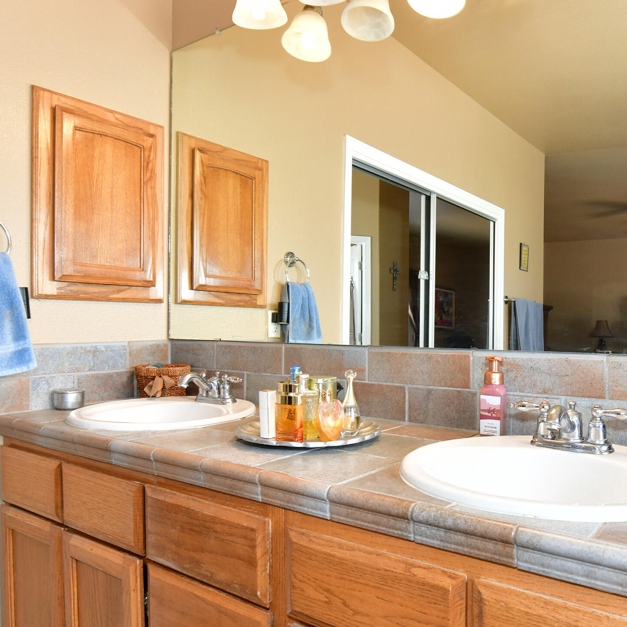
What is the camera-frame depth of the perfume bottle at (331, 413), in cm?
122.1
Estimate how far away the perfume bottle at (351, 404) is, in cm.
128.0
